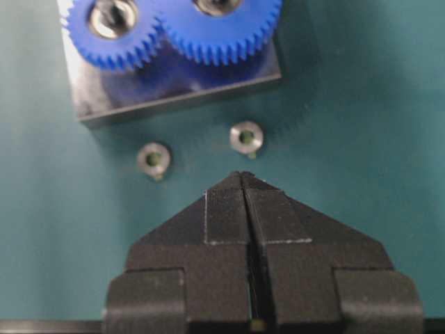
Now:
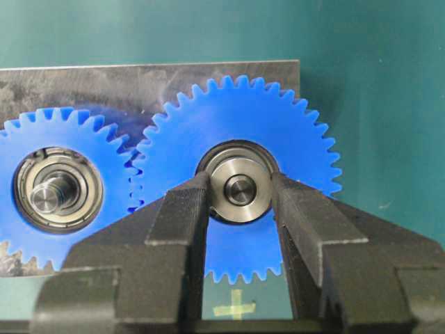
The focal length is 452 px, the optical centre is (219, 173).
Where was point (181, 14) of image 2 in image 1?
out of view
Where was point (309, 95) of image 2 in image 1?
out of view
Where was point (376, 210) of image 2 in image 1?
[334, 50]
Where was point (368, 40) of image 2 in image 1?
out of view
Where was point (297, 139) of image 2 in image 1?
out of view
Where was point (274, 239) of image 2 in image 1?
[245, 18]
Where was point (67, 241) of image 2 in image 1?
[116, 41]
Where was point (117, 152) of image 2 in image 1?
out of view
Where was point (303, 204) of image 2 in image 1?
on the gripper
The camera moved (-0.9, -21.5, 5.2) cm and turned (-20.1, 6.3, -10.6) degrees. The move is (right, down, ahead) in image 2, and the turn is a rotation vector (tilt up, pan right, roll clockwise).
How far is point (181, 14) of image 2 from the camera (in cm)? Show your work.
Same point in image 1: out of view, so can't triangulate
Depth by eye ≈ 22.6 cm
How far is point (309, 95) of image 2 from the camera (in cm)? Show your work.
Same point in image 1: out of view, so can't triangulate
Depth by eye ≈ 23.8 cm
